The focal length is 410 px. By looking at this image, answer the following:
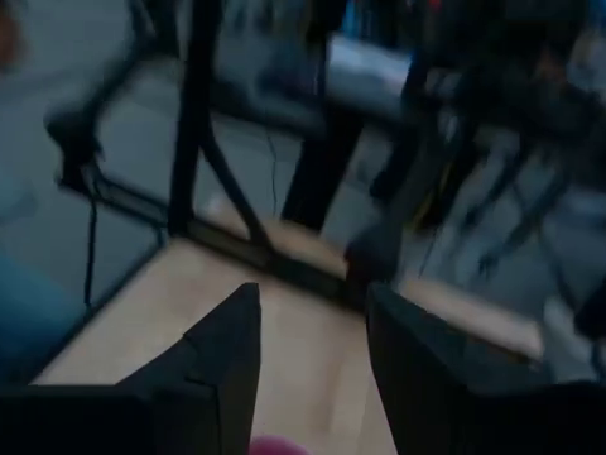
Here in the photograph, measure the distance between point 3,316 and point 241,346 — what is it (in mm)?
659

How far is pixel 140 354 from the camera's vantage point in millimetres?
565

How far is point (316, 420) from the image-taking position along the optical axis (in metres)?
0.571

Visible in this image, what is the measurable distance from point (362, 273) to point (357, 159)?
34.1 centimetres

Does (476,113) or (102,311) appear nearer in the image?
(476,113)

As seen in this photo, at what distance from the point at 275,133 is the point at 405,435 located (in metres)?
0.896

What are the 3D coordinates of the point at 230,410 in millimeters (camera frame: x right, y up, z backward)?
(-13, -31, -70)

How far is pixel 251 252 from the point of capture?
2.586ft

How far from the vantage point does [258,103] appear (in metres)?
0.912

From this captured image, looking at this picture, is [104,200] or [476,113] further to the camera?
[104,200]

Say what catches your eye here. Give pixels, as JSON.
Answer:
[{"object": "pink bowl", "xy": [272, 445]}]

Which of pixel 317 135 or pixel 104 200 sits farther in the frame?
pixel 317 135

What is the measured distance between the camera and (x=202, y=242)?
0.775 m

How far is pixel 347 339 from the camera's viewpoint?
0.705 m

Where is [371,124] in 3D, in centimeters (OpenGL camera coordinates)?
(14.7, 22.3, -90.6)

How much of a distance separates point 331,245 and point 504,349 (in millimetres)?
377

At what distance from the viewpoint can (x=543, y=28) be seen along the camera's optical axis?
0.375 metres

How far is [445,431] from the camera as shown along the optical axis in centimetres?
6.5
